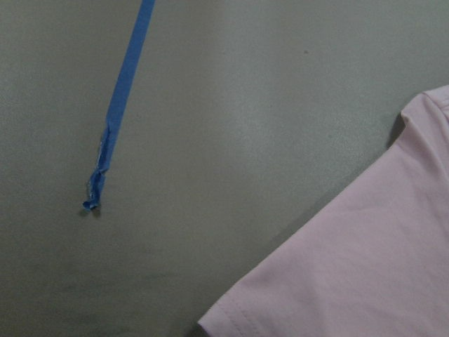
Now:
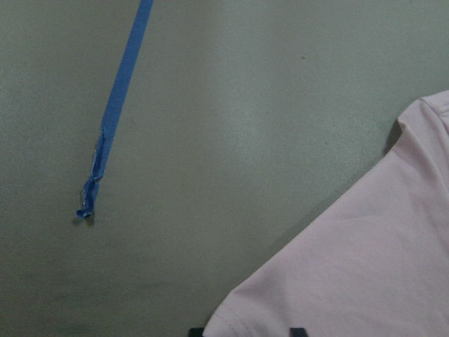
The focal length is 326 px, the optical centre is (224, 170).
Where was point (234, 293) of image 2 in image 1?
[240, 283]
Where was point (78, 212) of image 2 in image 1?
[84, 203]
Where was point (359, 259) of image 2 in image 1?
[364, 250]
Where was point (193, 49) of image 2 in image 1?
[197, 43]
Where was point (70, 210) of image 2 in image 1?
[76, 202]
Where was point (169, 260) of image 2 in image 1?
[175, 251]
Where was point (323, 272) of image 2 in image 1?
[328, 263]
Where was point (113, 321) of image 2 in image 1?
[120, 311]
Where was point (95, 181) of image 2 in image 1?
[101, 173]
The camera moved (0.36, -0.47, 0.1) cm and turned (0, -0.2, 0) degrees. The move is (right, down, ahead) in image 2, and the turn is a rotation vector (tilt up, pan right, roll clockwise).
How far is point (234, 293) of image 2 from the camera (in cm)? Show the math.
Match in image 1: (240, 283)
Lens distortion: small
With the camera's turn undone = (240, 283) rotated by (0, 0.2, 0) degrees = (241, 283)
Parallax in y = 283 - 293 = -10 px
Pixels from centre = 283 - 170 = 113 px
Depth = (focal length × move down - pixels from centre × move ahead) / parallax = (326 × (-0.47) - 113 × 0.1) / (-10) = (-153.22 - 11.3) / (-10) = -164.52 / (-10) = 16.5 cm
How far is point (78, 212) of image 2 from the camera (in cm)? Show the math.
Match in image 1: (84, 203)
Lens distortion: small
With the camera's turn undone = (84, 203) rotated by (0, 0.2, 0) degrees = (85, 203)
Parallax in y = 203 - 212 = -9 px, too small to triangulate
Depth by eye ≈ 17.6 cm
